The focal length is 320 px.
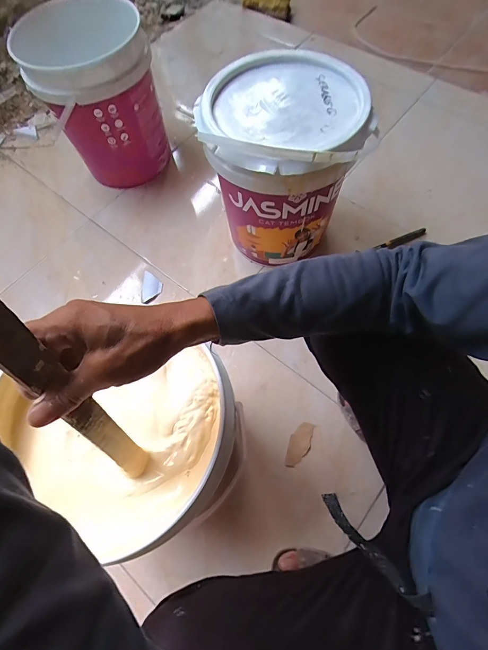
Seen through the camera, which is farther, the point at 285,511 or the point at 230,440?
the point at 285,511

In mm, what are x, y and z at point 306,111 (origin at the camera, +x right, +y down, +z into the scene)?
(106, -362, 549)

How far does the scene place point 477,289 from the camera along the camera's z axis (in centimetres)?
25.5

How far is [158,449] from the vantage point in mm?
407

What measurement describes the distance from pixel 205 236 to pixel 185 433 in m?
0.592

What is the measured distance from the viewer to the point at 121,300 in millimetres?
811

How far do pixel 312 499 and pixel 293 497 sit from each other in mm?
37

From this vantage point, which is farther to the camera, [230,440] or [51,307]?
[51,307]

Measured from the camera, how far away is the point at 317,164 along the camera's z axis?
488mm

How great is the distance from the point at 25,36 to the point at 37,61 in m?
0.058

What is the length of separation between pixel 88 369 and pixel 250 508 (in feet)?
1.687

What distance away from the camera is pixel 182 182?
38.17 inches

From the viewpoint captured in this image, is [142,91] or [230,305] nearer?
[230,305]

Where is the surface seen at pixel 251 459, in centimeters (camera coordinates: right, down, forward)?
(1.4, 26.9, 64.7)

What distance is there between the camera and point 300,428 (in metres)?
0.674

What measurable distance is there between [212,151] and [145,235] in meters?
0.411

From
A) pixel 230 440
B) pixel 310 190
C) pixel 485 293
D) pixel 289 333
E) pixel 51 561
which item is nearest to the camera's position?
pixel 51 561

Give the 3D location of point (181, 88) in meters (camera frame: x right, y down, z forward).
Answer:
(-0.255, -0.958, 1.313)

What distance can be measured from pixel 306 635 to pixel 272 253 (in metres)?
0.650

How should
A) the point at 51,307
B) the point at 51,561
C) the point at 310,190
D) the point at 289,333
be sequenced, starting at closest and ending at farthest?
the point at 51,561 < the point at 289,333 < the point at 310,190 < the point at 51,307

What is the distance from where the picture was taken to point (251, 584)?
358 mm

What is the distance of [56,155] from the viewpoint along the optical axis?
1024mm

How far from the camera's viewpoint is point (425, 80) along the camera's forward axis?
50.54 inches
